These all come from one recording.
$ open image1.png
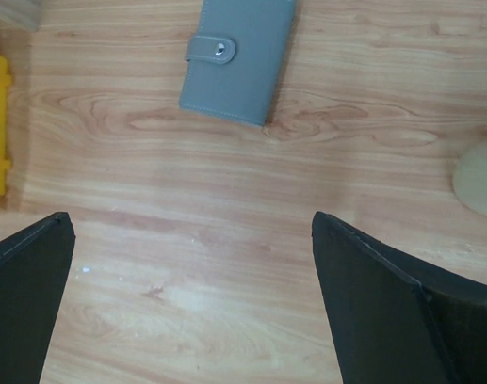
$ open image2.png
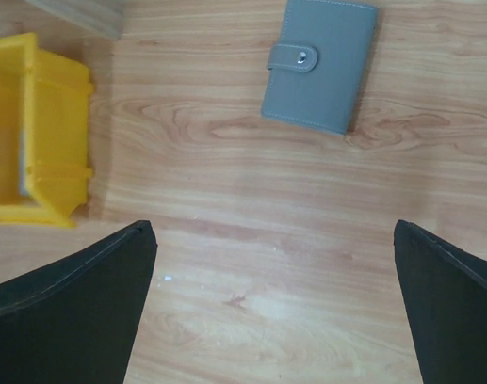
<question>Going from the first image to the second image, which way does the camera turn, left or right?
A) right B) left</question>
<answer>B) left</answer>
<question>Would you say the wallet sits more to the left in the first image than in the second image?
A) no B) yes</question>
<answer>B) yes</answer>
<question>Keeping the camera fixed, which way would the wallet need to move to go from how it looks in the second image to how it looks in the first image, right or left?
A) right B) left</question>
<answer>B) left</answer>
